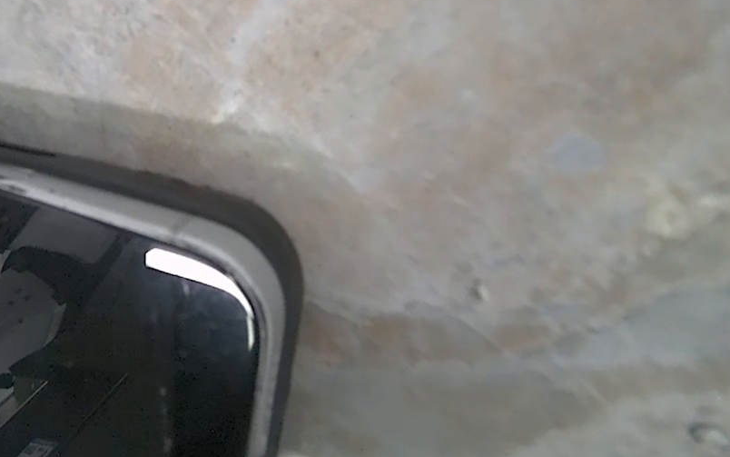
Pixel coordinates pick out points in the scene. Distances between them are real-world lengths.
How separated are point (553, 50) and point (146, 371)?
0.07 m

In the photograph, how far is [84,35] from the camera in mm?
89

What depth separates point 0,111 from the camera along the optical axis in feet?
0.31

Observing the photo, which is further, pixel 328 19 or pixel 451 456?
pixel 451 456

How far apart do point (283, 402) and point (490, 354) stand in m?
0.03

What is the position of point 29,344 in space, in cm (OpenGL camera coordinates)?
(-5.5, -1.8, -9.3)

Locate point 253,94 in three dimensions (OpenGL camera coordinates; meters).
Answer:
(-0.017, 0.019, -0.089)

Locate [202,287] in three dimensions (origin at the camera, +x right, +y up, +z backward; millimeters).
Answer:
(-23, -8, -83)

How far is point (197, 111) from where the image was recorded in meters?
0.09

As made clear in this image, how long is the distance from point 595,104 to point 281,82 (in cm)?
4.1

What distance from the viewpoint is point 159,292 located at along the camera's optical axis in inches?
3.34

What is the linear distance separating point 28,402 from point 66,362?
0.042 ft

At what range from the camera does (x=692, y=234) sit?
9.0 cm

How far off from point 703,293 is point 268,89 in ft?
0.20

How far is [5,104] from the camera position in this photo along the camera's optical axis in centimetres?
9.4

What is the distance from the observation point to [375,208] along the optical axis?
9.3 cm

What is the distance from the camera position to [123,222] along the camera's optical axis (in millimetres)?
82

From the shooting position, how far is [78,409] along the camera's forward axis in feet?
0.31

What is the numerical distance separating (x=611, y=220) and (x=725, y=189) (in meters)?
0.01
